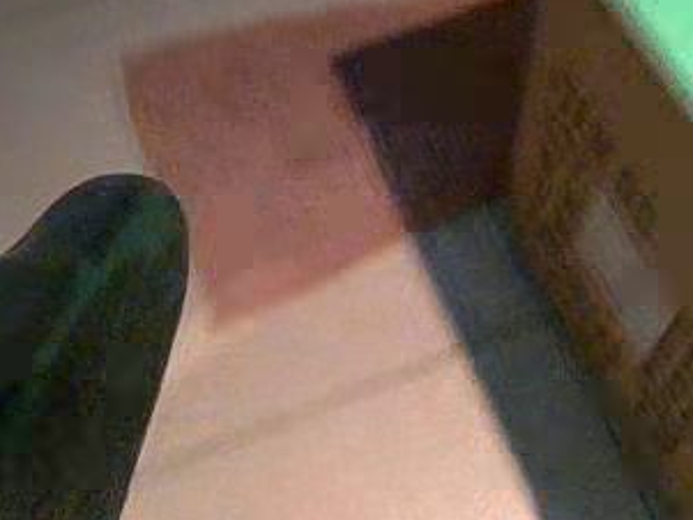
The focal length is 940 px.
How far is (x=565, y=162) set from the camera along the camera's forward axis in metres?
0.673

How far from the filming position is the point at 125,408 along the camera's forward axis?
0.086 meters

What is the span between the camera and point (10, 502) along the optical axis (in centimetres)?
6.5

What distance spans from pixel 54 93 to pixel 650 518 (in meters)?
0.693

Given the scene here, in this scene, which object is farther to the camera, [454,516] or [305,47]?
[305,47]

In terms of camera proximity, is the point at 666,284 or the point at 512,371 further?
the point at 512,371

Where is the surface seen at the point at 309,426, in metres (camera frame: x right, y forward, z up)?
(-0.030, 0.831, -0.142)

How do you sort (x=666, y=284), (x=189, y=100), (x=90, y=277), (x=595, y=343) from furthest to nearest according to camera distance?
(x=189, y=100), (x=595, y=343), (x=666, y=284), (x=90, y=277)

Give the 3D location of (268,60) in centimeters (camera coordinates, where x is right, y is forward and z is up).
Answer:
(-8.1, 96.9, 20.7)

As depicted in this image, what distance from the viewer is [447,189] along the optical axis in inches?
35.42

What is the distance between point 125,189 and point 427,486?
2.422 feet

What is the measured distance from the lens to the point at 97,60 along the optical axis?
98.2cm

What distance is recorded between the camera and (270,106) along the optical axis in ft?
3.103

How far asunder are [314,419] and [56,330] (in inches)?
30.37

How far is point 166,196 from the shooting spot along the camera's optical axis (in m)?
0.101

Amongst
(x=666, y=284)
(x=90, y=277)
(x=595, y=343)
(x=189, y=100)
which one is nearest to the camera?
(x=90, y=277)

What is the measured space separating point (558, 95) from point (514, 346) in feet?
0.925

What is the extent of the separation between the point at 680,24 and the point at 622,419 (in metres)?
0.506

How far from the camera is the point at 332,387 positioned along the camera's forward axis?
0.841 meters

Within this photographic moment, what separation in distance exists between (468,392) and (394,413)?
0.217 feet

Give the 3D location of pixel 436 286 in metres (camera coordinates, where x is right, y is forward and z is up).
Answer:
(0.083, 0.867, -0.024)

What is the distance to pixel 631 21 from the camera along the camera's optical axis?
352 millimetres

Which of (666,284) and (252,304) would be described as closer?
(666,284)
